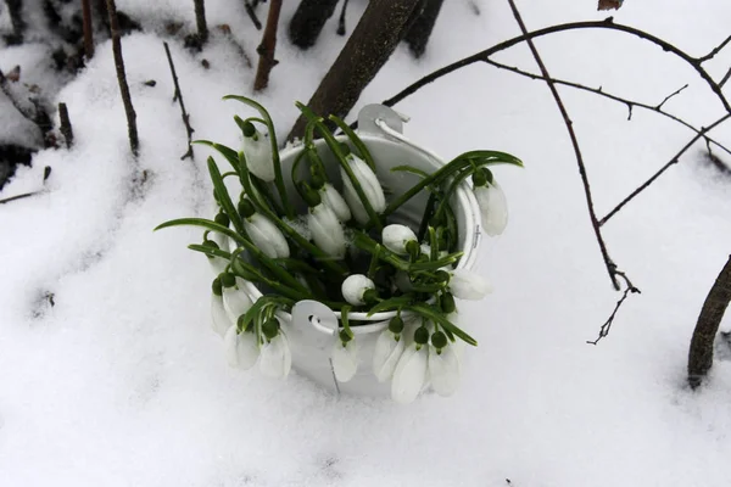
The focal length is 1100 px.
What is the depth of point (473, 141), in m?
0.526
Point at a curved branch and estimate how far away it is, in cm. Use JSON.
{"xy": [556, 29], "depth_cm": 40.6}
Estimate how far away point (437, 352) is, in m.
0.369
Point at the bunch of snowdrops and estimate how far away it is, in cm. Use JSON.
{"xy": [344, 252], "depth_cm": 41.7}
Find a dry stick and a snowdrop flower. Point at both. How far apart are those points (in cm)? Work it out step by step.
Dry stick: pixel (180, 104), depth: about 48.4 cm
Snowdrop flower: pixel (367, 189), depth: about 40.3 cm
Difference in the image plane: about 9.2 cm
Depth difference = 48.4 - 40.3 = 8.1 cm
Total distance = sqrt(difference in the image plane^2 + depth difference^2) = sqrt(9.2^2 + 8.1^2) = 12.3 cm
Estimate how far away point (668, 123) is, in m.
0.546
